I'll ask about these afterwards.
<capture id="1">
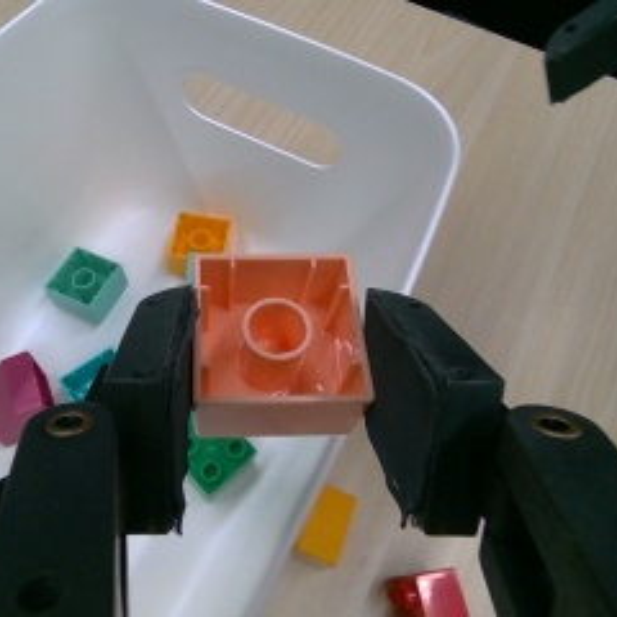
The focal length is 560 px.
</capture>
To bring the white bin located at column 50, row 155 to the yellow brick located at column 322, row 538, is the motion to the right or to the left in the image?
Right
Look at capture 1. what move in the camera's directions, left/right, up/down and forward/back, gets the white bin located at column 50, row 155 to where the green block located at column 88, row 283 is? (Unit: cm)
0.8 cm to the right, 6.1 cm down, 4.3 cm forward
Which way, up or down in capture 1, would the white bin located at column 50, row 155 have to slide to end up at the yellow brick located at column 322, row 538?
Down
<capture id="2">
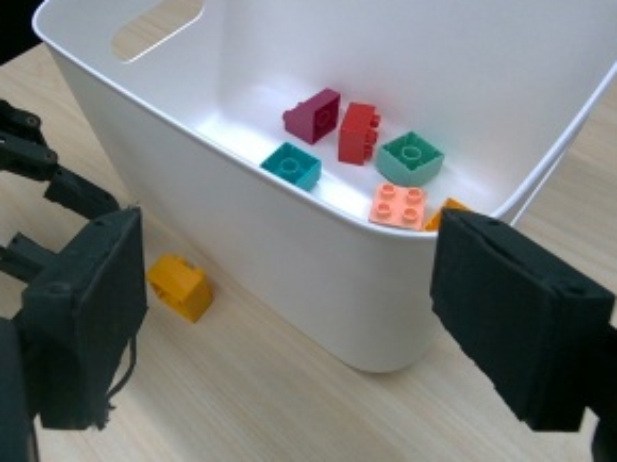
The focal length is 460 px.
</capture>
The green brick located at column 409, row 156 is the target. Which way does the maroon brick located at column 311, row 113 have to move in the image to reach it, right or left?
Right
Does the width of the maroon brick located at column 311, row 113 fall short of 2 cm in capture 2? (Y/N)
N
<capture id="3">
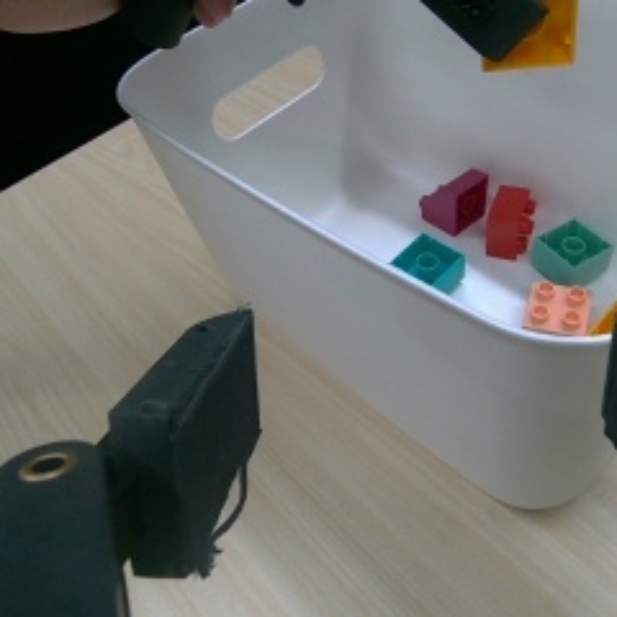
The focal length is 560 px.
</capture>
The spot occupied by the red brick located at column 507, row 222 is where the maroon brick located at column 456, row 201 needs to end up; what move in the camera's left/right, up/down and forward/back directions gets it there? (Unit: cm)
2.7 cm to the right, 1.5 cm down, 1.6 cm back
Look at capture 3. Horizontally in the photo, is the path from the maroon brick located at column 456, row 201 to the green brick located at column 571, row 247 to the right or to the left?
Right
